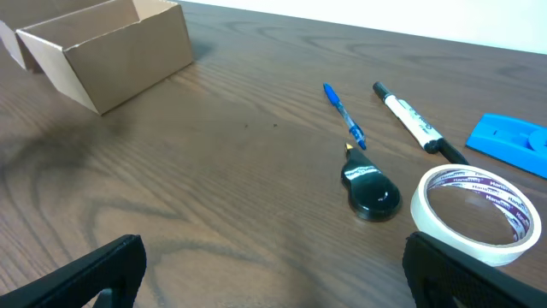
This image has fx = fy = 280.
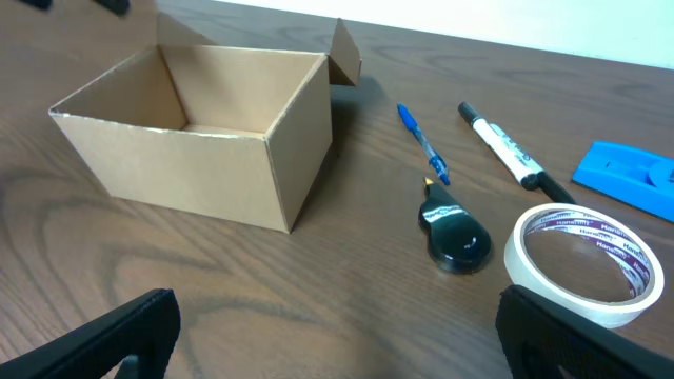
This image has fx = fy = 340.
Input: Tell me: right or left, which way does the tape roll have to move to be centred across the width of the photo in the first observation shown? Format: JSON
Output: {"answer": "left"}
